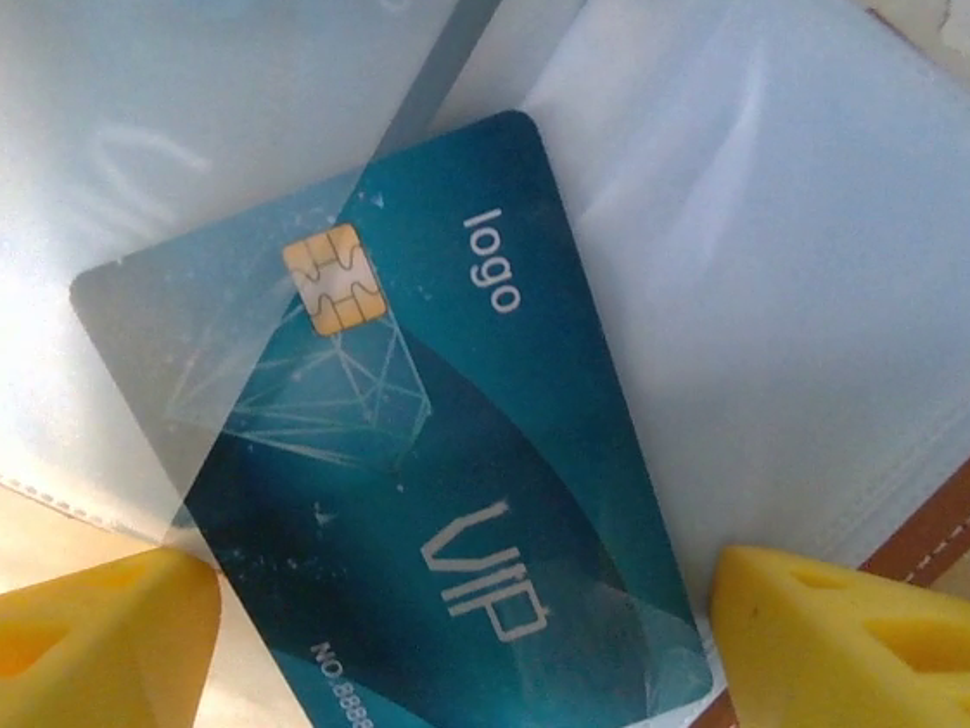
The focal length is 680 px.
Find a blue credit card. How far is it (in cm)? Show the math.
Location: (422, 507)
Edge pixels: (214, 553), (621, 397)
Size in the image = sqrt((621 - 214)**2 + (553 - 397)**2) = 436 px
True size ~ 5.7 cm
Distance from the camera = focal length * true size / size in the image = 680 * 5.7 / 436 = 8.9 cm
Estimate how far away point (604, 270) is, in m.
0.08
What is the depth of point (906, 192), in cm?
8.5
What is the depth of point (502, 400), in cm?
8.4
